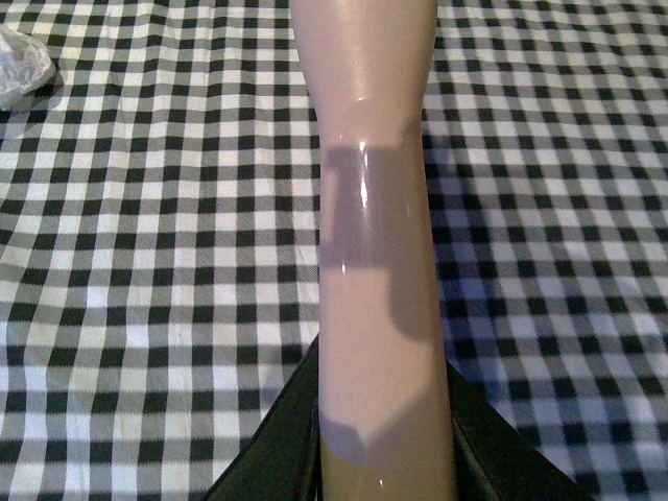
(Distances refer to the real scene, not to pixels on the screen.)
Input: Calculate the distance from the spot at pixel <450, 325> to the spot at pixel <528, 248>.
Output: 2.5 in
Input: Find the distance between the spot at pixel <511, 27> and the spot at pixel <408, 112>.
Output: 10.2 in
Input: So how much further back is the spot at pixel <450, 325> than the spot at pixel <408, 112>, then?
Output: 4.7 in
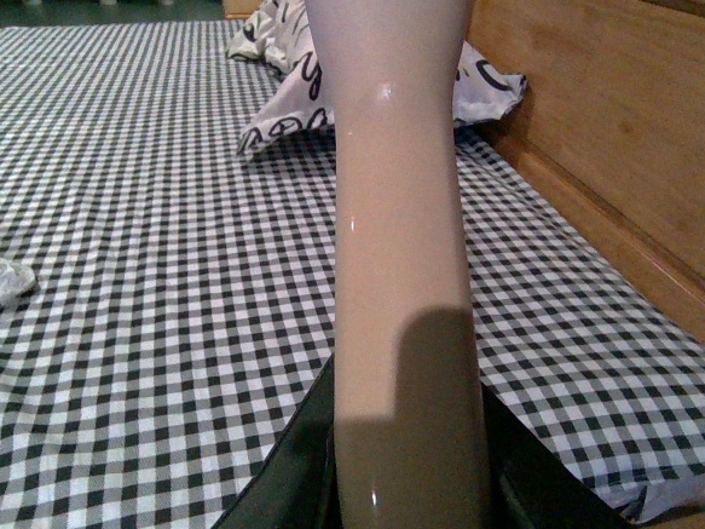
Input: Calculate the distance from the spot at pixel <634, 408> to the spot at pixel <495, 239>.
Output: 9.7 in
Input: Find the distance between the spot at pixel <585, 203> and the spot at pixel <605, 24>.
Output: 8.0 in
Input: So how much further back is the spot at pixel <605, 24> than the spot at pixel <687, 351>, then?
Output: 3.8 in
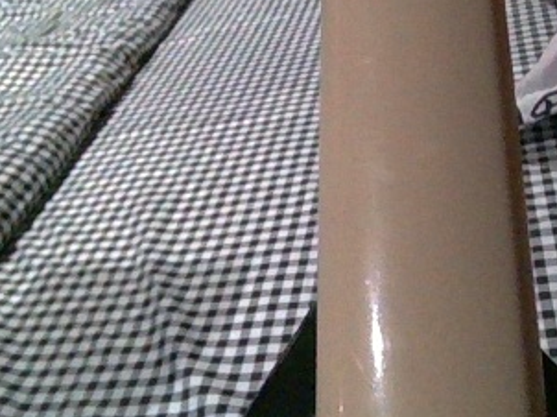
Input: Calculate the distance from the spot at pixel <541, 82> to the spot at pixel <152, 133>.
Output: 22.9 in
Input: Find the distance between the spot at pixel <150, 369> and the spot at pixel <168, 338>.
Output: 1.5 in
Input: So how much further back is the spot at pixel <152, 133> than the spot at pixel <117, 312>, then?
Output: 12.5 in
